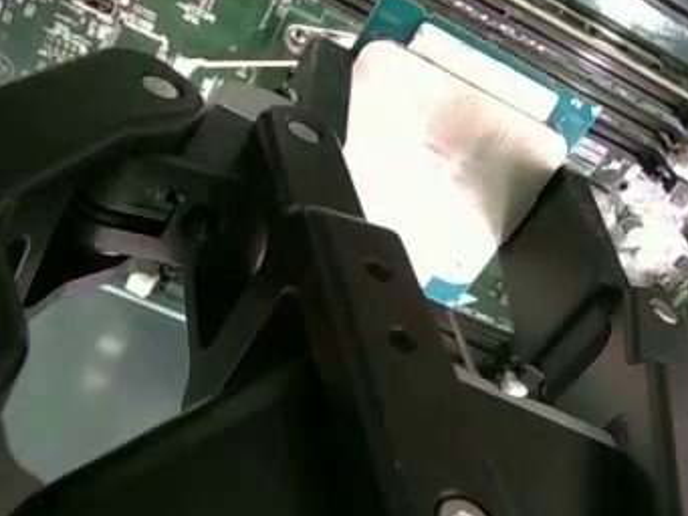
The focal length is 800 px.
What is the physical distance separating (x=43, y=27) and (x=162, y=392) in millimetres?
130

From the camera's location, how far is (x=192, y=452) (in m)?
0.07

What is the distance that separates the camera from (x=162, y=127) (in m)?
0.10

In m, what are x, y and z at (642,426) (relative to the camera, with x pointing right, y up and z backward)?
(0.035, -0.020, -0.094)

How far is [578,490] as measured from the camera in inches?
3.35

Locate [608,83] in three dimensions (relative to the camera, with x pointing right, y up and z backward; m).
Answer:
(0.088, 0.058, -0.259)

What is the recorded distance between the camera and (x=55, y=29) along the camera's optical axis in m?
0.26

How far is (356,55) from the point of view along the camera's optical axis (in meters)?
0.14

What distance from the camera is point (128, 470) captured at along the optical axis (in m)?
0.07

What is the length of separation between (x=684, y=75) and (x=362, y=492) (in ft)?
0.76

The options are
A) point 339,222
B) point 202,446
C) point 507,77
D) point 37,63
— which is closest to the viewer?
point 202,446

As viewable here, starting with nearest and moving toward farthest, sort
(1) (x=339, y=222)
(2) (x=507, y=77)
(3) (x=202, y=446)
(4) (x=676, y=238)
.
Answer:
(3) (x=202, y=446) → (1) (x=339, y=222) → (2) (x=507, y=77) → (4) (x=676, y=238)

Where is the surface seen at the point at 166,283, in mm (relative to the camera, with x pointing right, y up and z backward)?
(-66, -9, -303)

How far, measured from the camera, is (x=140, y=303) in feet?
1.02

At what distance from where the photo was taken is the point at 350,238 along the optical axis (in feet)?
0.30

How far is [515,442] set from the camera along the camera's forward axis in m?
0.09

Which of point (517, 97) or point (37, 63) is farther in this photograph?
point (37, 63)

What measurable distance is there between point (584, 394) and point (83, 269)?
71mm

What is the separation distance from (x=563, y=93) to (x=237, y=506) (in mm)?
105

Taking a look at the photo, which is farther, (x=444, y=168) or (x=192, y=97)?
(x=444, y=168)

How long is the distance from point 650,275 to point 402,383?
0.837 feet

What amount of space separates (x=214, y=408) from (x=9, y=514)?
0.02 meters

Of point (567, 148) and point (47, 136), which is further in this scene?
point (567, 148)
